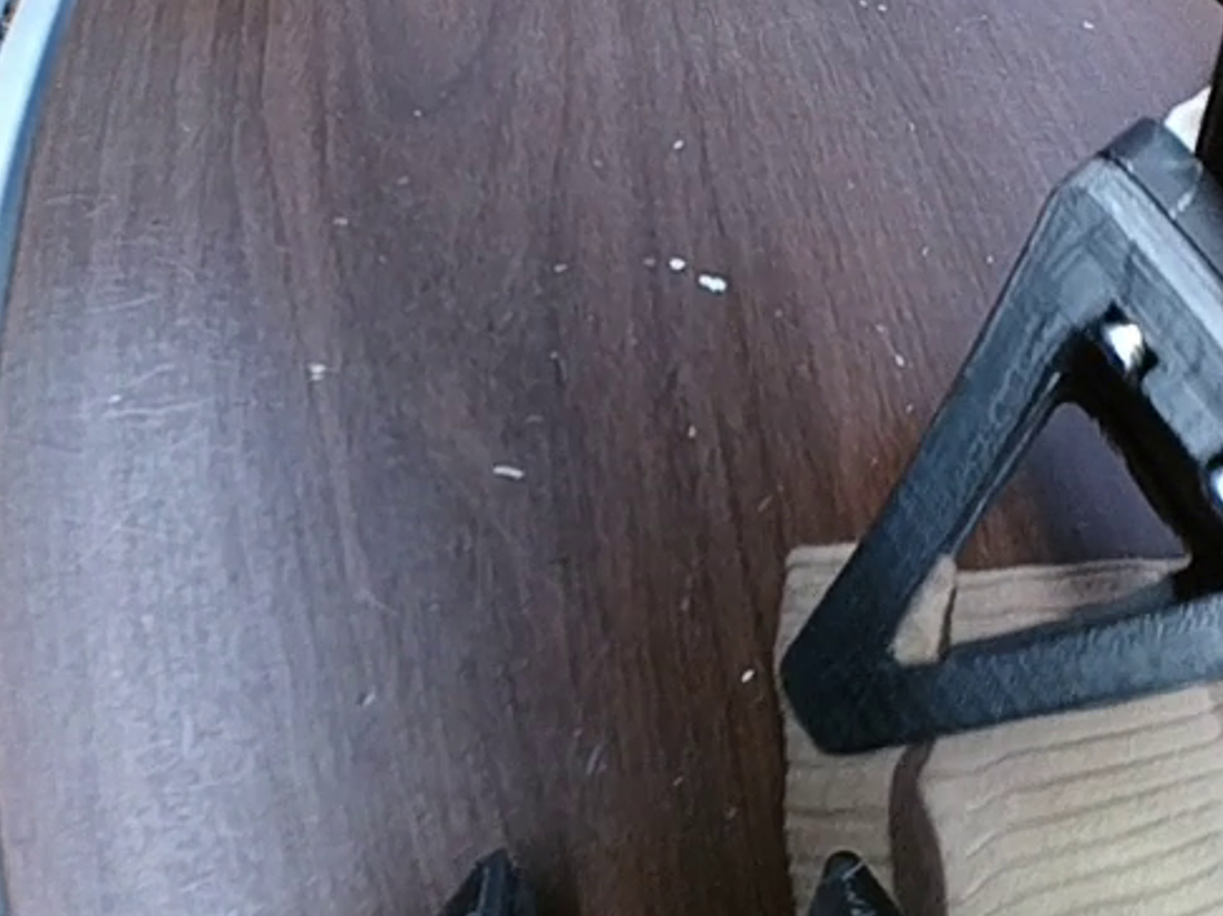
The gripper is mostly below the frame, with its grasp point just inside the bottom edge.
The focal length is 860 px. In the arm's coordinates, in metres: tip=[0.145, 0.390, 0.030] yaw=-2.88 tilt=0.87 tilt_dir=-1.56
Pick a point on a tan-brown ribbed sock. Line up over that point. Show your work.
Tan-brown ribbed sock: pixel (1116, 831)
Spot straight below the gripper: (629, 880)
Gap right in the picture ≈ 0.094 m
Gap up in the picture ≈ -0.002 m
Picture right, in the arm's axes = (cos(yaw), sin(yaw)) = (cos(-2.88), sin(-2.88)) = (-0.966, -0.259)
Picture up, in the arm's axes = (-sin(yaw), cos(yaw)) = (0.259, -0.966)
Move = gap right · picture right + gap up · picture up = 0.094 · (-0.966, -0.259) + (-0.002) · (0.259, -0.966) = (-0.091, -0.022) m
Goal = tip + move = (0.145, 0.390) + (-0.091, -0.022) = (0.054, 0.368) m
Length of the move = √((-0.091)² + (-0.022)²) = 0.094 m
Lined up already (within 0.02 m)? 0.094 ≥ 0.02, so no
